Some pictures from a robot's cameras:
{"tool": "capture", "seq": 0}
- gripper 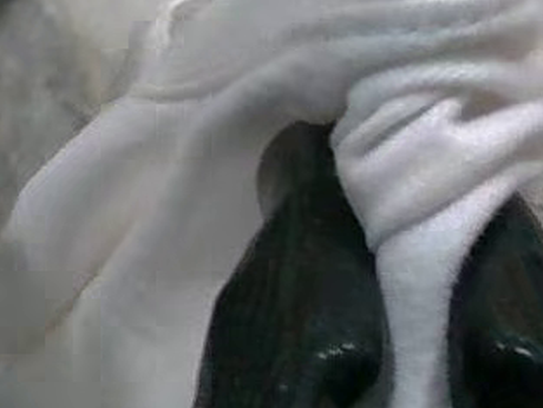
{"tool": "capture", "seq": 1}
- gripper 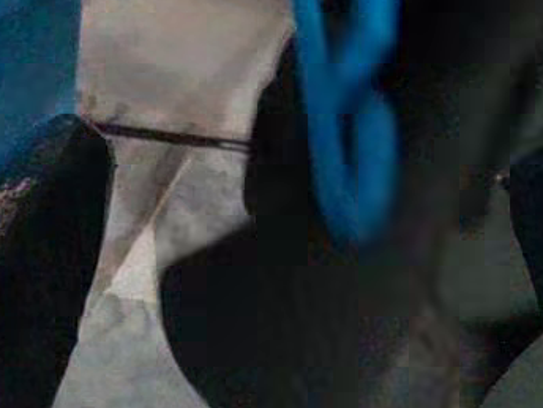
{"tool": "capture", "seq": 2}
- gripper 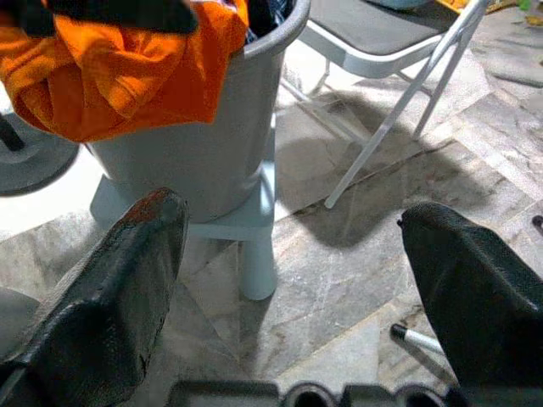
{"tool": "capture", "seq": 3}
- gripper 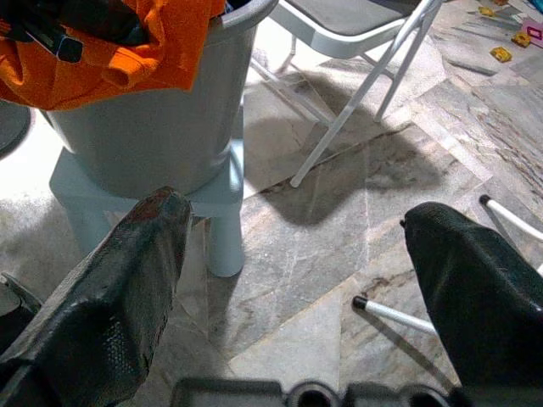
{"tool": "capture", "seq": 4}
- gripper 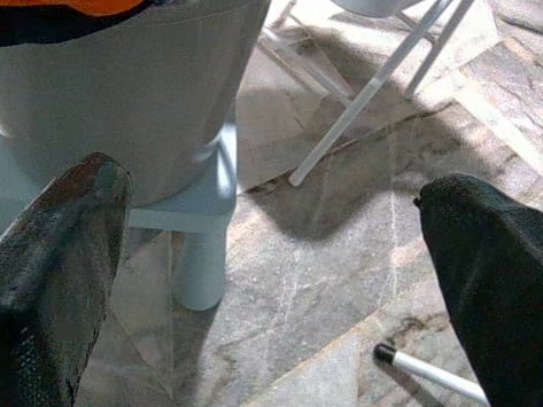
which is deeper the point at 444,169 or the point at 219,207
The point at 444,169.
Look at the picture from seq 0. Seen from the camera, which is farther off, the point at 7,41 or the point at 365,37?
The point at 7,41.
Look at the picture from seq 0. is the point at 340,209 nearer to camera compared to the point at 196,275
Yes.
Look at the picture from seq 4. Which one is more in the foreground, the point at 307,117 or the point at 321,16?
The point at 307,117.
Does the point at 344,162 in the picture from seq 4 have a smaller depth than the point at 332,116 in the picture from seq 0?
No.
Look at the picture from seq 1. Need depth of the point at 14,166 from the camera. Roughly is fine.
79 millimeters.
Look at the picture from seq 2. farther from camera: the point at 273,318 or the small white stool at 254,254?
The point at 273,318.
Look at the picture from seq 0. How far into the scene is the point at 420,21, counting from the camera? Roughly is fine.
64 millimeters.
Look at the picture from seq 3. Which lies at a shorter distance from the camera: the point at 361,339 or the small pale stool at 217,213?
The small pale stool at 217,213.
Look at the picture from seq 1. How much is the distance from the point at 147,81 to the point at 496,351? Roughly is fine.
637 millimeters.
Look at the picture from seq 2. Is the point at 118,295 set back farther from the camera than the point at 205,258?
No.
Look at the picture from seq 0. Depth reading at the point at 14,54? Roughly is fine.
798 millimeters.
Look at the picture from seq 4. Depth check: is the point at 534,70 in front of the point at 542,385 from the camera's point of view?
No.
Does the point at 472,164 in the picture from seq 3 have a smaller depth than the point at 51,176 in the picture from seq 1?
No.
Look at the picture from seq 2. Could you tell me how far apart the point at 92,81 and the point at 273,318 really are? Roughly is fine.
645 millimeters.
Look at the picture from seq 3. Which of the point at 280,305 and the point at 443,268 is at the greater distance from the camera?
The point at 280,305.
